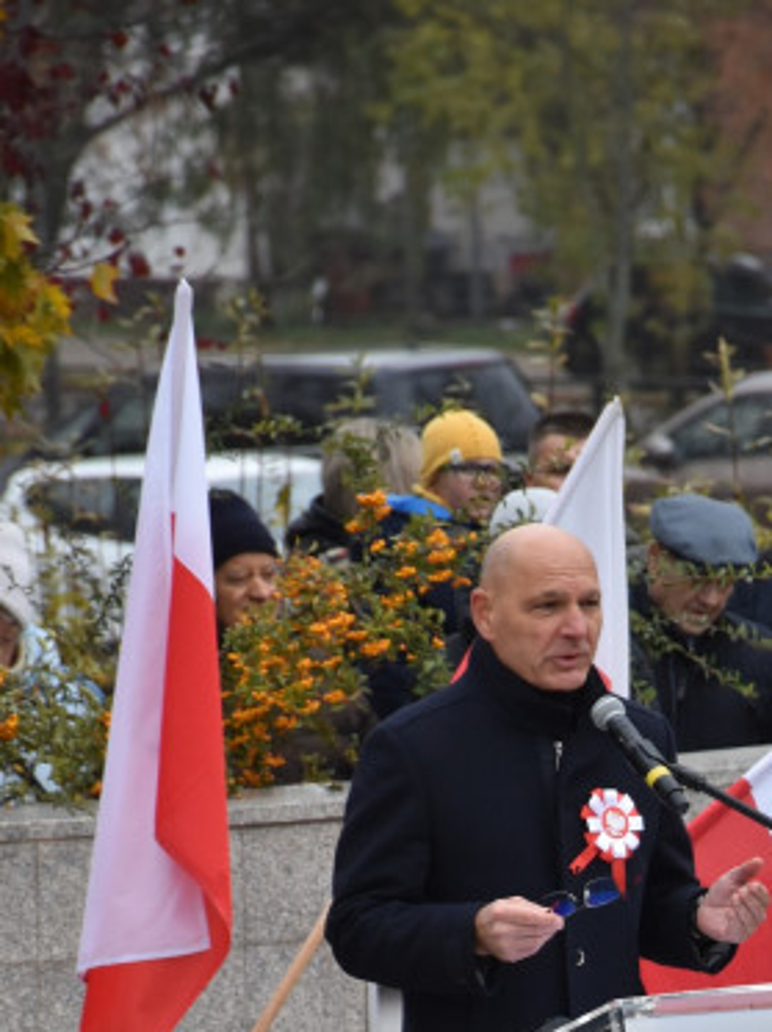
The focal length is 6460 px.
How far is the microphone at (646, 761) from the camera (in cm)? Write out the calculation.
Edges: (596, 700), (689, 808)
Physical size parallel to the image plane ≈ 22.6 cm
Apparent size = √((689 − 596)² + (808 − 700)²) = 143 px
Distance = focal length × physical size / apparent size = 6460 × 22.6 / 143 = 1021.0 cm
